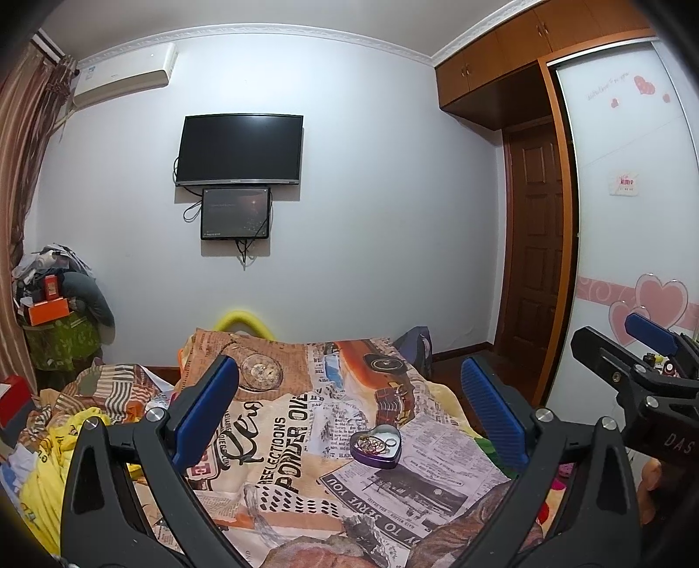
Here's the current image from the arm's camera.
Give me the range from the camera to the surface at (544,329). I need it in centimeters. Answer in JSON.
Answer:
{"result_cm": 162.9}
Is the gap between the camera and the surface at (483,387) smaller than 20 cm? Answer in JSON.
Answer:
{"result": true}
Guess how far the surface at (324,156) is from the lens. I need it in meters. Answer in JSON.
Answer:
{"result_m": 1.507}
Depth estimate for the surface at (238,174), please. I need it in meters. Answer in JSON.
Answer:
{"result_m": 1.296}
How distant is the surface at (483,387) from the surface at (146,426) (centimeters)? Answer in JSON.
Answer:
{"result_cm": 12.2}
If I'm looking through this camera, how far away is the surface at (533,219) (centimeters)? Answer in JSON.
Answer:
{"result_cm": 170.7}
